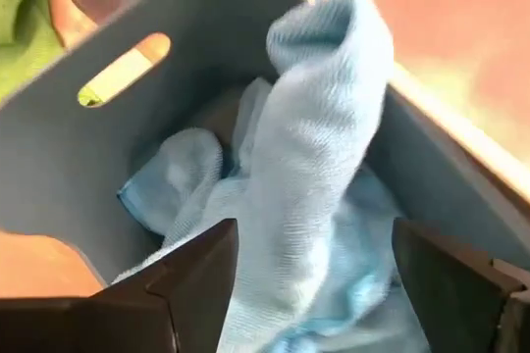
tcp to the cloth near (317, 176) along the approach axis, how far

1.9 centimetres

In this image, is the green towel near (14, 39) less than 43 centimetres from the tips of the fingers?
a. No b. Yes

b

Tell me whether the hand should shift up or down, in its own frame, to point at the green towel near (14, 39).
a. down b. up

b

